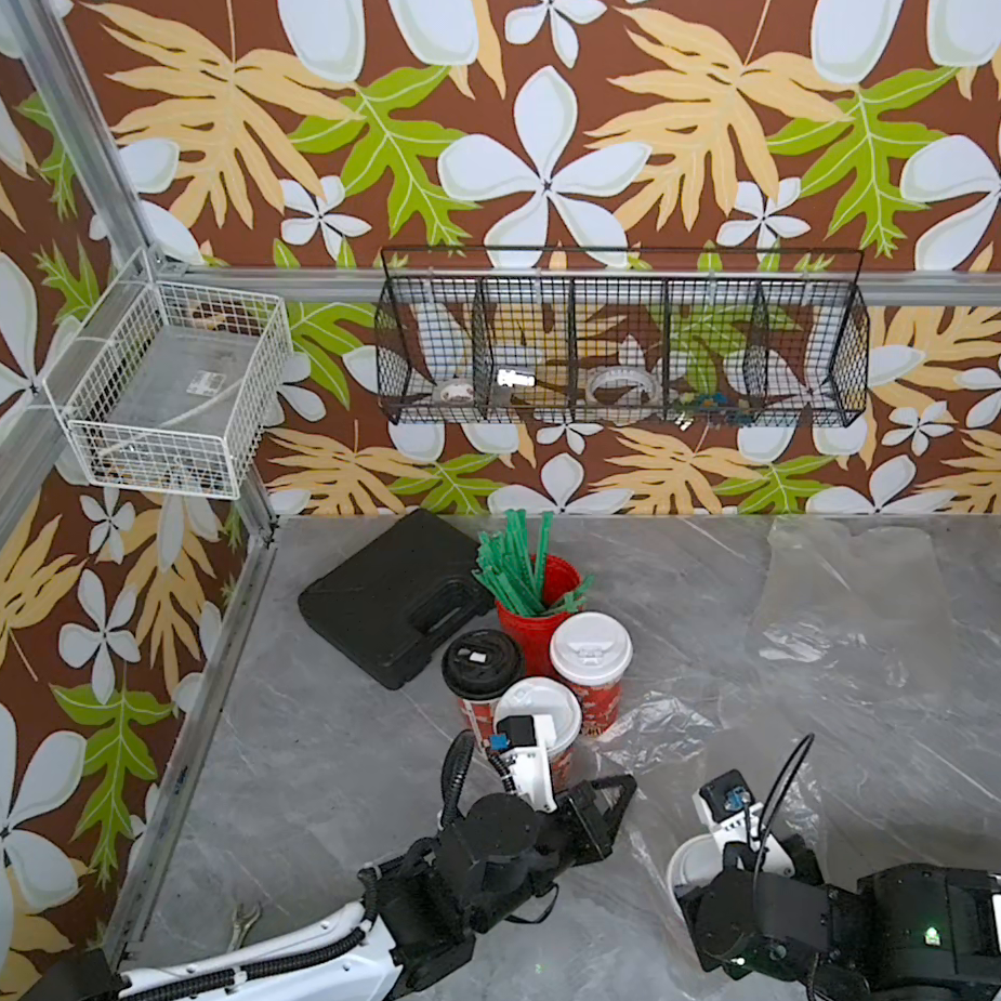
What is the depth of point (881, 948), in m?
0.479
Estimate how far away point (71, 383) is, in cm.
78.1
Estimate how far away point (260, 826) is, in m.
0.923
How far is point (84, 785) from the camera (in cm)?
83.5
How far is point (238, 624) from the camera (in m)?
1.150
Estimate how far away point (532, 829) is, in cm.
60.7
